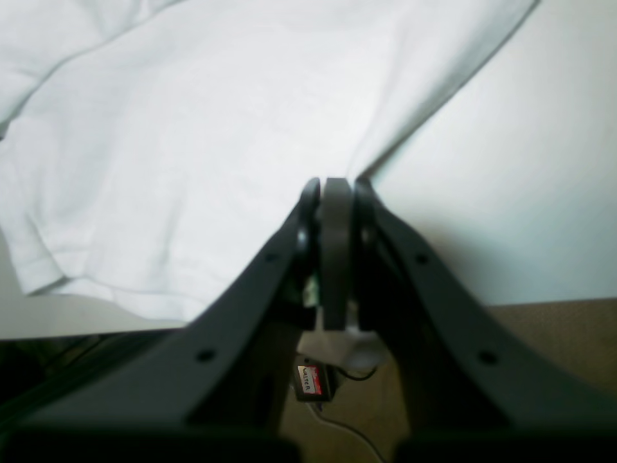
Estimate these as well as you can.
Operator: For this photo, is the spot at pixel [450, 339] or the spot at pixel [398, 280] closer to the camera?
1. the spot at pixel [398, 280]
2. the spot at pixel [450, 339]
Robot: 2
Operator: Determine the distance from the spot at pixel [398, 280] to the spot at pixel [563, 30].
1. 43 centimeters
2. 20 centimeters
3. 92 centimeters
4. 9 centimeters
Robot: 4
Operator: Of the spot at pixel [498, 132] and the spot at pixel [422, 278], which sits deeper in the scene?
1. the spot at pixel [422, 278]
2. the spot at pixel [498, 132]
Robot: 2
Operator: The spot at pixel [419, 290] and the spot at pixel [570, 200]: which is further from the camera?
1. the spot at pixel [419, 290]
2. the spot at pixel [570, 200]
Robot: 2
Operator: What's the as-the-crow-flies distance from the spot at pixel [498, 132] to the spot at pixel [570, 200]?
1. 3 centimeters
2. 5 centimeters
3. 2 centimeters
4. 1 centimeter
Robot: 1
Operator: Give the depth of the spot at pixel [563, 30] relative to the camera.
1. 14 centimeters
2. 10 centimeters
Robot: 2
